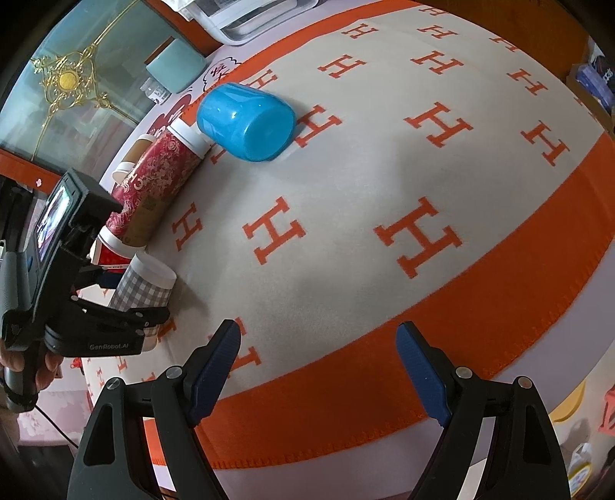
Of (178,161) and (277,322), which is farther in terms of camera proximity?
(178,161)

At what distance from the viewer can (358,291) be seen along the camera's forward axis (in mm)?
157

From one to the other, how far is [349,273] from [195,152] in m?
0.213

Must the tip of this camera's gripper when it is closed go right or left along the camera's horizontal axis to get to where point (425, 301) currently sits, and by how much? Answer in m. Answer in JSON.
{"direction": "right", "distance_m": 0.068}

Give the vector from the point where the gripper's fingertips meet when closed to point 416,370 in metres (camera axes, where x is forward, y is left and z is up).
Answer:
(-0.038, -0.042, -0.011)

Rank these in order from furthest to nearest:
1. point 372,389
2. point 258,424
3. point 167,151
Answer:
point 167,151 → point 258,424 → point 372,389

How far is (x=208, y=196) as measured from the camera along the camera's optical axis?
0.229 metres

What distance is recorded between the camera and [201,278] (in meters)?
0.210

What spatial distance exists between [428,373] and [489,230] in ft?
0.370

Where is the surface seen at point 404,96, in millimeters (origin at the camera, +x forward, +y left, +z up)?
(171, -81, 159)

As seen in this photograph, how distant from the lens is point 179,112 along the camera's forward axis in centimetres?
33.1

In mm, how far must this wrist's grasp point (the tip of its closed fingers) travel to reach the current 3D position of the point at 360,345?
38

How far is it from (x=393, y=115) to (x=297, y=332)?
0.651ft

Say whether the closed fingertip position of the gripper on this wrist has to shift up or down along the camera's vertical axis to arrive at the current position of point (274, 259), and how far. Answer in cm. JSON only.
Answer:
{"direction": "up", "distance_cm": 4.0}

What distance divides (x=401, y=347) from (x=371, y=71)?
0.267 metres

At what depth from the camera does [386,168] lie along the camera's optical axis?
16.6 centimetres

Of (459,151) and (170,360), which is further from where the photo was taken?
(170,360)

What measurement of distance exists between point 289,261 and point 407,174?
112mm

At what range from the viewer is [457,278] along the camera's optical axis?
13.5 centimetres

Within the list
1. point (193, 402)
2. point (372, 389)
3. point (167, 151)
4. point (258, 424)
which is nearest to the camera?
point (193, 402)

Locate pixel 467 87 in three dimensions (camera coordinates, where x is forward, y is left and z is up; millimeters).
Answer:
(149, -150, 177)

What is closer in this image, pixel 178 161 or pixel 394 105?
pixel 394 105

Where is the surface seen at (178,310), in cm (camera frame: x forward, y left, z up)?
(21.5, 14.8, -4.9)

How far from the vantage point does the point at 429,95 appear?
0.163 metres

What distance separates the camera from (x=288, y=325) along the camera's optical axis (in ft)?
0.557

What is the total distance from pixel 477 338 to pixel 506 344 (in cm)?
2.4

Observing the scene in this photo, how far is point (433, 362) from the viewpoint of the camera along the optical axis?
0.082 m
